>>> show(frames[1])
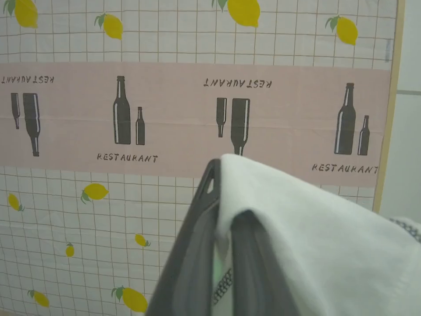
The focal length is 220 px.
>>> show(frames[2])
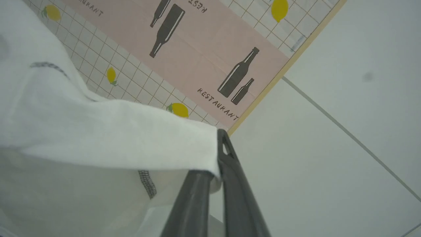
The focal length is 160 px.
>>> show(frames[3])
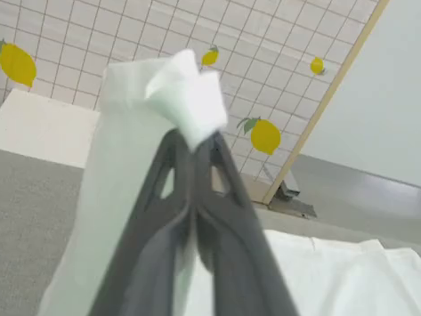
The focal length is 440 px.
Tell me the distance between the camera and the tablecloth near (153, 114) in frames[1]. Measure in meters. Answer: Around 0.576 m
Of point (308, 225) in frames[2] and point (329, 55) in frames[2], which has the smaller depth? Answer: Point (329, 55) in frames[2]
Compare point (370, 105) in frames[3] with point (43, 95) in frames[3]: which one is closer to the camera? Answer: Point (43, 95) in frames[3]
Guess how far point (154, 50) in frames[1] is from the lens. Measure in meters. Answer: Around 0.545 m
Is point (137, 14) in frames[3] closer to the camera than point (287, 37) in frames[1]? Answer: No
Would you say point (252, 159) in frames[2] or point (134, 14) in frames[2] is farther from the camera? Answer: Point (252, 159) in frames[2]
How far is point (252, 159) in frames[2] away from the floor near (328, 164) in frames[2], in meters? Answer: Around 0.368 m
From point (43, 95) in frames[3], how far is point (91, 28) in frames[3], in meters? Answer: Around 0.202 m
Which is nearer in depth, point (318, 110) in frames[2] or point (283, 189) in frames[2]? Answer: Point (318, 110) in frames[2]
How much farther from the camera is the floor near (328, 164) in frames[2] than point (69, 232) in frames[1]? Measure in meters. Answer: 0.108 m
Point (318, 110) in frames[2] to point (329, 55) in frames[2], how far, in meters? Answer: Around 0.231 m
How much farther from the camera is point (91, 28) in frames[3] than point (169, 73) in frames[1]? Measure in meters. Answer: 0.316 m
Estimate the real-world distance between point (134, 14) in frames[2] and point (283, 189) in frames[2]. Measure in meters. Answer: Around 1.000 m
